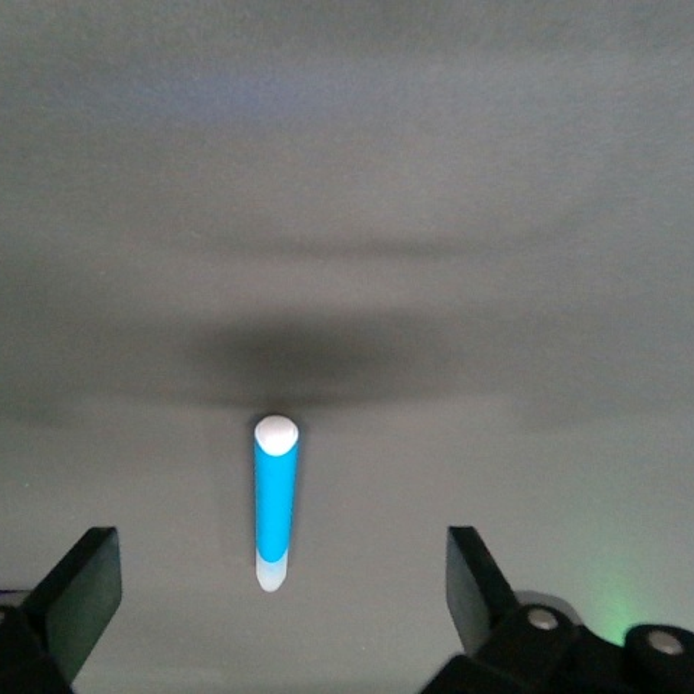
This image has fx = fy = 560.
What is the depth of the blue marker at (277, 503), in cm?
23.0
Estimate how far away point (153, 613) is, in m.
0.347
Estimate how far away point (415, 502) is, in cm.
24.2
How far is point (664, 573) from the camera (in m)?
0.284
